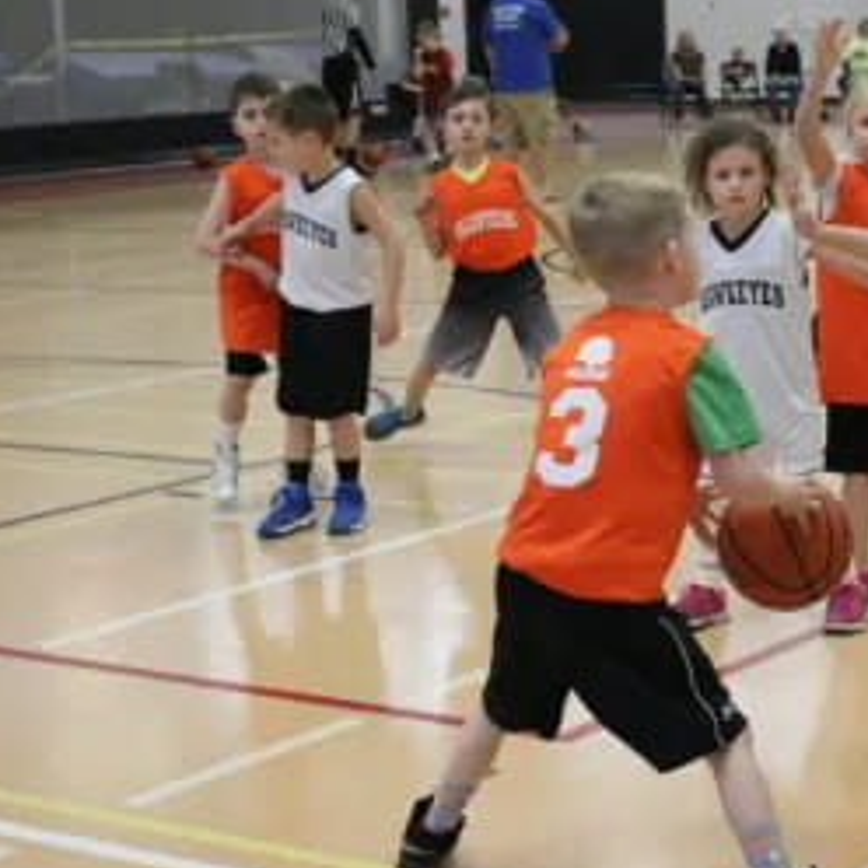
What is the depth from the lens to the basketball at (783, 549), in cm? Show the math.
Edge pixels: (715, 549), (851, 549)
Physical span parallel to the image plane ≈ 26.9 cm
Span in pixels = 851 - 715 = 136 px
Focal length ≈ 2230 px
Depth = focal length × physical span / span in pixels = 2230 × 26.9 / 136 = 441.1 cm
